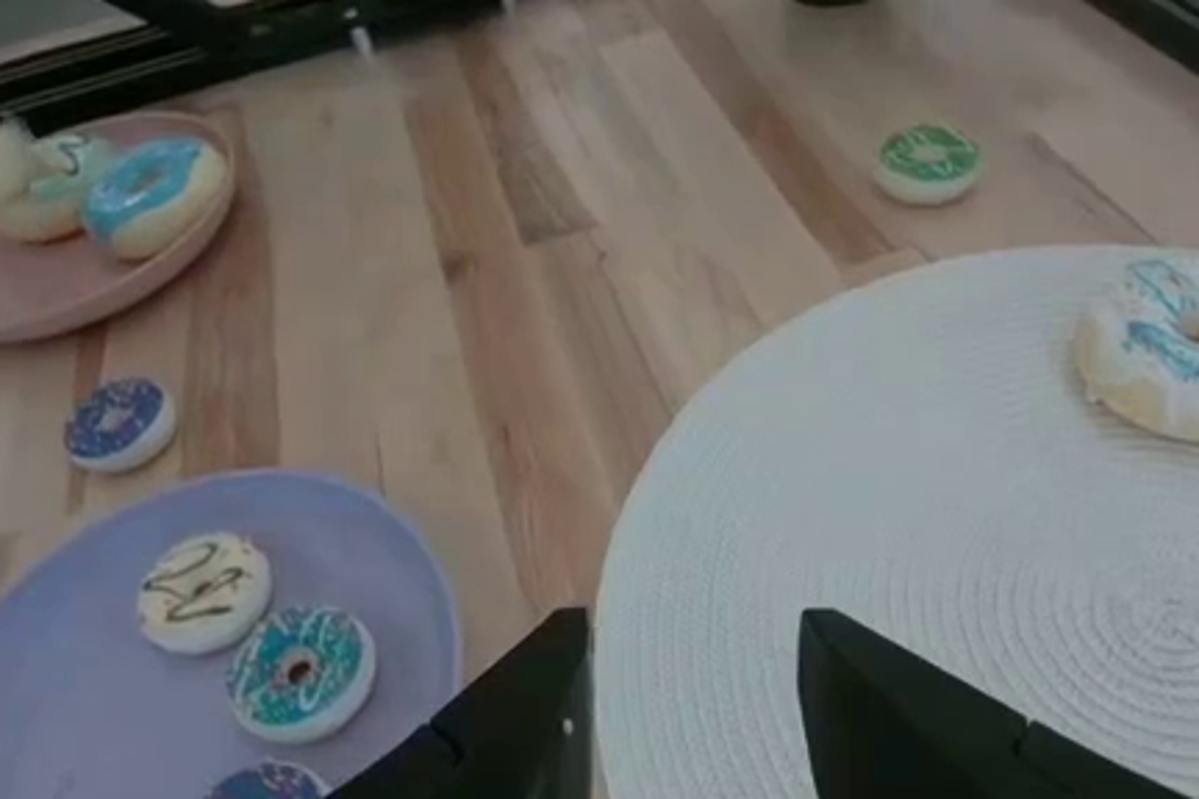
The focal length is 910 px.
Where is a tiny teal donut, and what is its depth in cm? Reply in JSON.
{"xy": [154, 192], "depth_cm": 48.1}
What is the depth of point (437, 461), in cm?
37.7
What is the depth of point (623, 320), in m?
0.413
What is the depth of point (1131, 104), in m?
0.455
